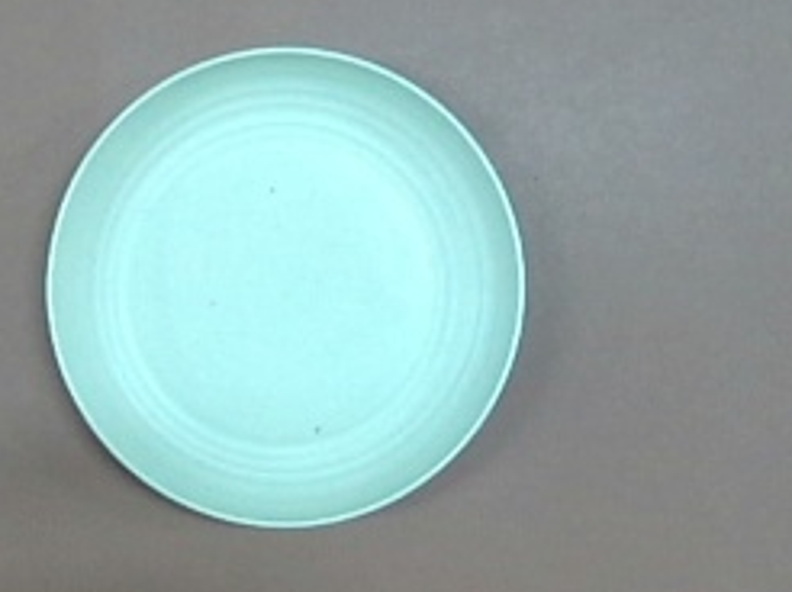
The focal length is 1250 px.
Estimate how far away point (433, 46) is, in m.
0.599
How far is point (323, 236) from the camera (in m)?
0.607
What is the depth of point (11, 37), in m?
0.600
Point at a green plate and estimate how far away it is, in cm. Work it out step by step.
Location: (288, 278)
Endpoints: (286, 49), (286, 526)
Size in pixels = 526 - 49 = 477 px
Physical size ≈ 22.7 cm
Depth = focal length × physical size / size in pixels = 1250 × 22.7 / 477 = 59.5 cm
